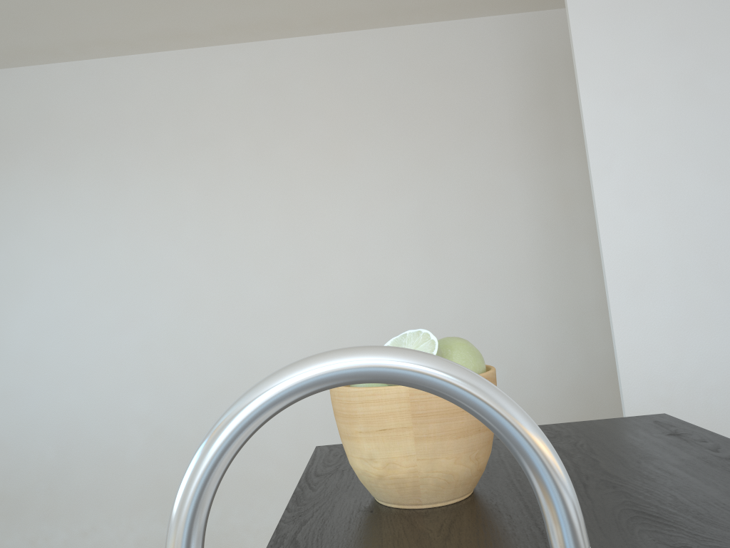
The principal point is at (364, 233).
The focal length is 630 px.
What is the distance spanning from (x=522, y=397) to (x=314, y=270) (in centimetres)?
127

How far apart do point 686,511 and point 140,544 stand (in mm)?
3274

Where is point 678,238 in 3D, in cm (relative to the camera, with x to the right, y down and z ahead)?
(98, 1, 198)

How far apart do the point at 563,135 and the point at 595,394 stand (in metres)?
1.37

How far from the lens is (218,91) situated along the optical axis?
3.49 m

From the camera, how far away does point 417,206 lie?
3.39 m

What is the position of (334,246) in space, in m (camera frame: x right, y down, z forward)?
(-0.16, 0.07, 3.37)

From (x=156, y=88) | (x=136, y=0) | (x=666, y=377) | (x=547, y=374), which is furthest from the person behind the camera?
(x=156, y=88)

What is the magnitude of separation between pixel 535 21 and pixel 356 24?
3.23 ft

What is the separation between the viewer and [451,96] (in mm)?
3447

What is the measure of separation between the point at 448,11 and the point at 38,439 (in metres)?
3.14

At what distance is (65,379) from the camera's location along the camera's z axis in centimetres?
334

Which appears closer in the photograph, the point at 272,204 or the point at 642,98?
the point at 642,98

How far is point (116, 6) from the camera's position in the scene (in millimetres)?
2992

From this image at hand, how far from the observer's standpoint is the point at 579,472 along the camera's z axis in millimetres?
786

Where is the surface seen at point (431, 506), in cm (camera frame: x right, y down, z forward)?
(7, 30, 70)

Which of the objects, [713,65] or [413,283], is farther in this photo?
[413,283]

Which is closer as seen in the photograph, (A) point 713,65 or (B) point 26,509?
(A) point 713,65

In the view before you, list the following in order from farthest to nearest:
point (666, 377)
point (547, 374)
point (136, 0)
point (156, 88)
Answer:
point (156, 88) → point (547, 374) → point (136, 0) → point (666, 377)

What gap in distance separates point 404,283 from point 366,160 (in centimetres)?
69

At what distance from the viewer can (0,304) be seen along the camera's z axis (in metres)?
3.40

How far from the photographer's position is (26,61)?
348cm

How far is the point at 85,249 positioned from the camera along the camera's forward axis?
11.2 feet
